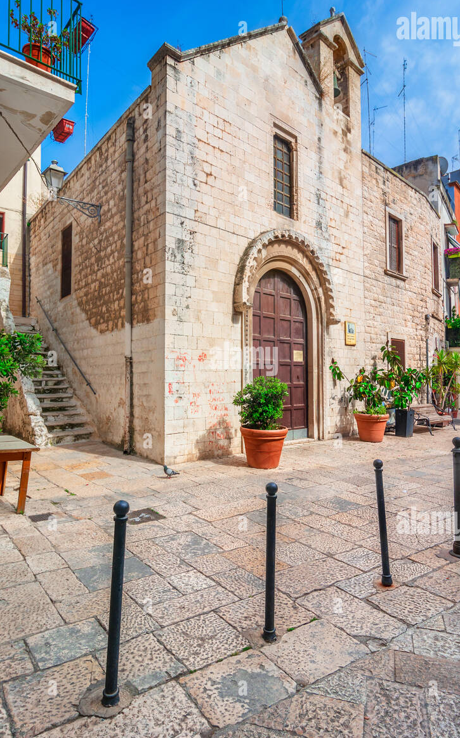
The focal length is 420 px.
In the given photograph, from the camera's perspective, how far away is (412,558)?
3.37 m

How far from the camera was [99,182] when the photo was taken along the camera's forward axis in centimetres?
944

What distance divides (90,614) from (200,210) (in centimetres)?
641

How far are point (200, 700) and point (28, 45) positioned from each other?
23.1 ft

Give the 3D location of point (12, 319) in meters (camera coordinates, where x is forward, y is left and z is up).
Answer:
(10.34, 5.18, 1.15)

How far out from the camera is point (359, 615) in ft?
8.34

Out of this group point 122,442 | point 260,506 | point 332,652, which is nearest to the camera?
point 332,652

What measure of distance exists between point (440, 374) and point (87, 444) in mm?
10586

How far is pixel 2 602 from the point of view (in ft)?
8.84

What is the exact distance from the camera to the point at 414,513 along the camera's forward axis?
14.4 feet

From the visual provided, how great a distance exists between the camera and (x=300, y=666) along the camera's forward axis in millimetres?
2079

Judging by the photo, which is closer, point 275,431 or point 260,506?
point 260,506

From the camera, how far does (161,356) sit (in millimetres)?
6850

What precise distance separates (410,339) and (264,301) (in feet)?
23.0

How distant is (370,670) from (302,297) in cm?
819

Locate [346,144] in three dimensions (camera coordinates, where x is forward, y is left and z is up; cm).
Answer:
(1093, -296, 569)

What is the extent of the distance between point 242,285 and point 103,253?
341 cm

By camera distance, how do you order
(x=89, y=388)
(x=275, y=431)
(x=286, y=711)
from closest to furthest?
(x=286, y=711)
(x=275, y=431)
(x=89, y=388)

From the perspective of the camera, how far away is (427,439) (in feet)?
33.0

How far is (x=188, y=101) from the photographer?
736 cm

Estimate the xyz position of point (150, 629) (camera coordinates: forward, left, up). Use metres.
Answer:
(2.41, 0.46, -1.52)

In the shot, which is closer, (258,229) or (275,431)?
(275,431)

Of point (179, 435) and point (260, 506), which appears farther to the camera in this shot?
point (179, 435)
